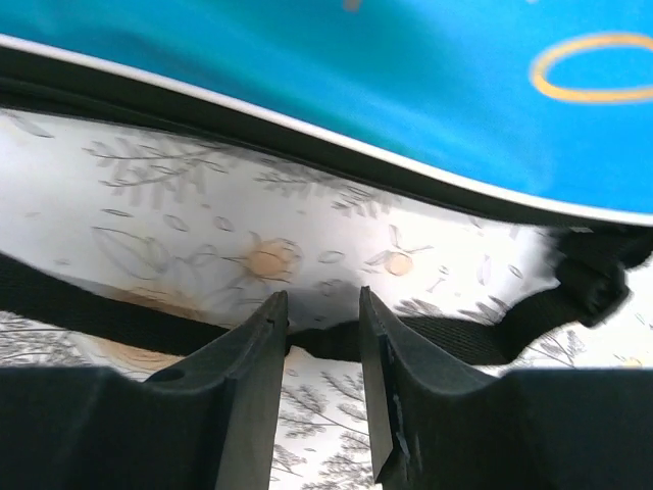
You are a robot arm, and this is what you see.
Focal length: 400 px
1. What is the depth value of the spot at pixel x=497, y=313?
Approximately 16.6 centimetres.
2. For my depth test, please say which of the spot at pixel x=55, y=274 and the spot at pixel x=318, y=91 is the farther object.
The spot at pixel x=55, y=274.
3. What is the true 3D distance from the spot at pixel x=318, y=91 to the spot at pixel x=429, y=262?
Approximately 7.8 centimetres.
